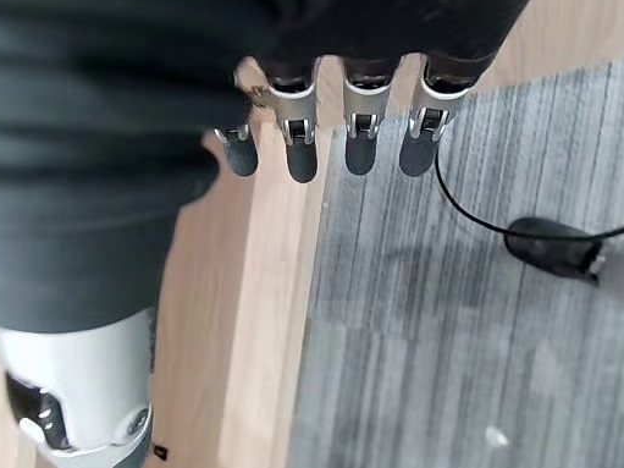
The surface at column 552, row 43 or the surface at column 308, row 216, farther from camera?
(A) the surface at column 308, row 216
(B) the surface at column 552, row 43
(A)
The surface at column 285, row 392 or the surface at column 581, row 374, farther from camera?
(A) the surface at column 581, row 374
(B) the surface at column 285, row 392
(B)
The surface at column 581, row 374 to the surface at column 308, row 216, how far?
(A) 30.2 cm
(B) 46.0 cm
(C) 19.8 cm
(B)
